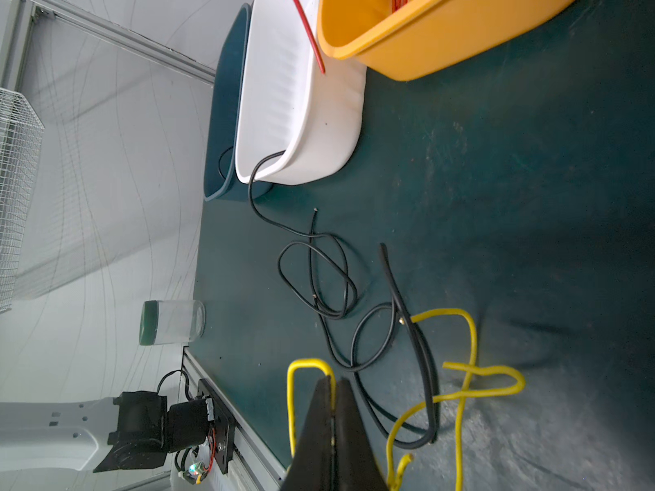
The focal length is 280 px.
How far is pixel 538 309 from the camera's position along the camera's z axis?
0.126 m

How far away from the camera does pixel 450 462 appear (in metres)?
0.153

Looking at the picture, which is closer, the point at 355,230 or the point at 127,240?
the point at 355,230

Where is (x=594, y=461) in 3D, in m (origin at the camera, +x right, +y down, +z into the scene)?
(0.104, 0.079, 0.107)

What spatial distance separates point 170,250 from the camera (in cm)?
74.5

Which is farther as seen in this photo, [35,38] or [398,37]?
[35,38]

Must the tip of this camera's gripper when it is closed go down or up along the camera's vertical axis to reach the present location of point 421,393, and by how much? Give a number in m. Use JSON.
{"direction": "down", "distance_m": 0.037}

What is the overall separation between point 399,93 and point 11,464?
0.512m

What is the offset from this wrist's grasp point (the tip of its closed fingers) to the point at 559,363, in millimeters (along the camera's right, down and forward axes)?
(99, 0, 22)

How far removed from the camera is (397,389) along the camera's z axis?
0.186m

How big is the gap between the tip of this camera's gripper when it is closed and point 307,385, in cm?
19.5

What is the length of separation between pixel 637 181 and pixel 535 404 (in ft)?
0.315

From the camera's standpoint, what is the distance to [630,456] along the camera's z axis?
0.100 meters

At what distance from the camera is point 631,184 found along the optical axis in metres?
0.104

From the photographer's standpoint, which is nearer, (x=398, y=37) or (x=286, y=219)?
(x=398, y=37)

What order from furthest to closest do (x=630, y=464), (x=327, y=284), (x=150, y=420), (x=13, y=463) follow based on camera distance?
(x=150, y=420)
(x=13, y=463)
(x=327, y=284)
(x=630, y=464)

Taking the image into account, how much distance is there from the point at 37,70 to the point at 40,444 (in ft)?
2.360

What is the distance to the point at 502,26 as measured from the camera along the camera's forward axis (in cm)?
13.0

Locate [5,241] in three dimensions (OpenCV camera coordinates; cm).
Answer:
(-64.1, -0.9, 56.5)

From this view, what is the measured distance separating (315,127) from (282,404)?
0.271m

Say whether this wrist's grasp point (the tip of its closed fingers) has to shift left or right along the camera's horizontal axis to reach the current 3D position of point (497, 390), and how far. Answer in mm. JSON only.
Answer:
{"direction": "right", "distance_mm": 83}

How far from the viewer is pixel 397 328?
0.191m

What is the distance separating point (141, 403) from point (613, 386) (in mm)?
503

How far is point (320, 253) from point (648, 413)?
0.209 m

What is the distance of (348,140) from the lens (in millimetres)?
229

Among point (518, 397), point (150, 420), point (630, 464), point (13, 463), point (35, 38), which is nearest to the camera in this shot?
point (630, 464)

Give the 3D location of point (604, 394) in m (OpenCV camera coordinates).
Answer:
(0.107, 0.054, 0.106)
